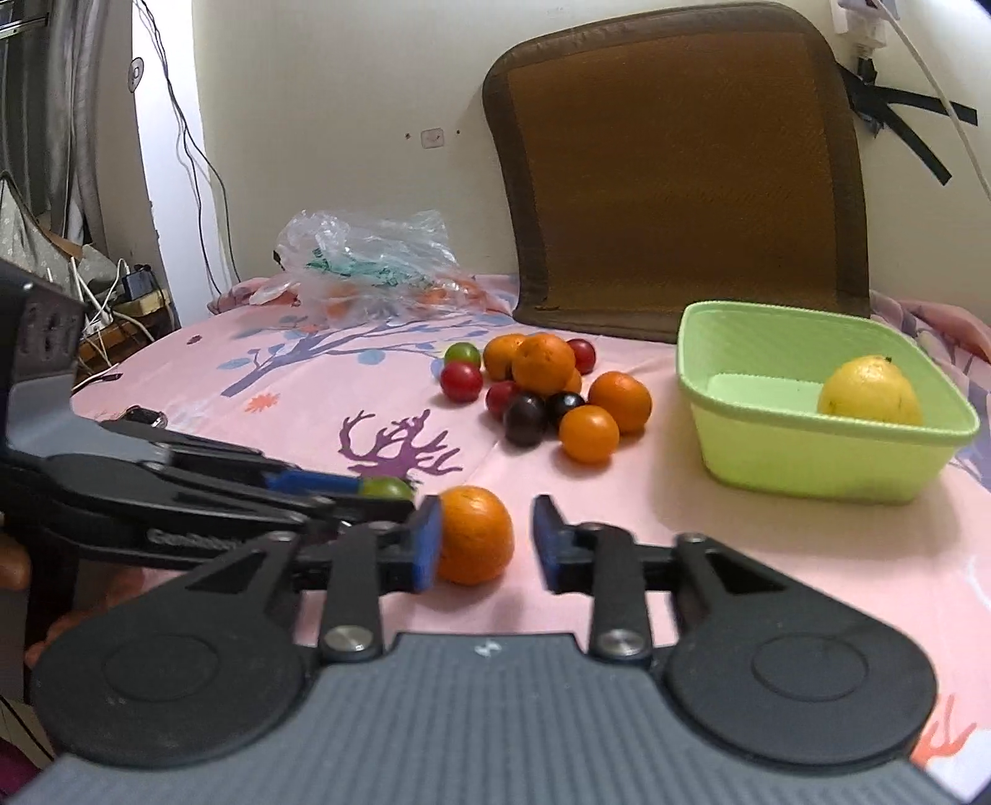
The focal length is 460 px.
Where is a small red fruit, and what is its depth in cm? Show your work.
Location: (459, 378)
Endpoints: (440, 382), (482, 382)
Apparent size = 482 - 440 = 42 px
Actual size ≈ 2.9 cm
Depth = focal length × actual size / apparent size = 460 × 2.9 / 42 = 31.8 cm
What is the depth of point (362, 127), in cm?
55.1
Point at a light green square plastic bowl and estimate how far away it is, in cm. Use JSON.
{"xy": [755, 367], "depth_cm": 29.9}
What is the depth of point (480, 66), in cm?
44.0
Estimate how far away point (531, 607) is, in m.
0.164
